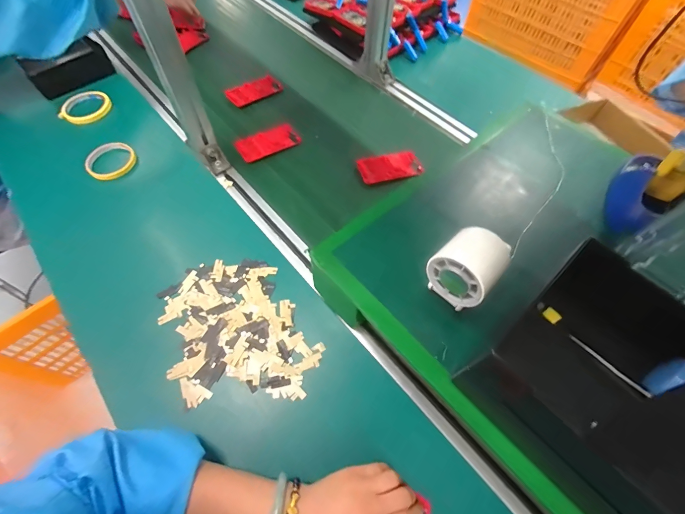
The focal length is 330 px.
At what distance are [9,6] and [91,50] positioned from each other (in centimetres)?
13.9

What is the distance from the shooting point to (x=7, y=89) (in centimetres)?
70.4

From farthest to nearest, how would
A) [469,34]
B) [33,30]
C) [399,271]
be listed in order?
1. [469,34]
2. [33,30]
3. [399,271]

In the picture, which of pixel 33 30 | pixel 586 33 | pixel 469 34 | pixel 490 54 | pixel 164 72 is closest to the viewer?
pixel 164 72

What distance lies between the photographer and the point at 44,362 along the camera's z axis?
3.074 feet

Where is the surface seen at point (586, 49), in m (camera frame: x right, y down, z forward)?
(0.959, -0.817, 1.296)

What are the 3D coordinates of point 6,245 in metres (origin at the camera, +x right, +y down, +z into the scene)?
(-0.845, -0.029, 0.828)

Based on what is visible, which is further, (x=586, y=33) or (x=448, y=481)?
(x=586, y=33)

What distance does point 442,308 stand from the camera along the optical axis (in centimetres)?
38.2

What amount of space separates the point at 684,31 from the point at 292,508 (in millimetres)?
1729

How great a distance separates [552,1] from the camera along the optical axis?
1.299m

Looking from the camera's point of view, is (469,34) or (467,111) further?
(469,34)

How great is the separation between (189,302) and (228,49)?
0.652 m

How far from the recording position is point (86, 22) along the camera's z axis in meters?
0.677

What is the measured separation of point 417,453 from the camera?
718mm

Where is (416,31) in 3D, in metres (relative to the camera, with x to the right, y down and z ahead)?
(0.184, -0.561, 0.819)

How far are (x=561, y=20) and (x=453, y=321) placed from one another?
1.575 m

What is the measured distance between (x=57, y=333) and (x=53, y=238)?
0.476 meters

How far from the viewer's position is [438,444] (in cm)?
70.9

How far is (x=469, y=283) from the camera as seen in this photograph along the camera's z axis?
0.313 m

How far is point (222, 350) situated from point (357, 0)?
0.895 metres

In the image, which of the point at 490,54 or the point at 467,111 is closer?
the point at 467,111

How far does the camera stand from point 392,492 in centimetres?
33.7
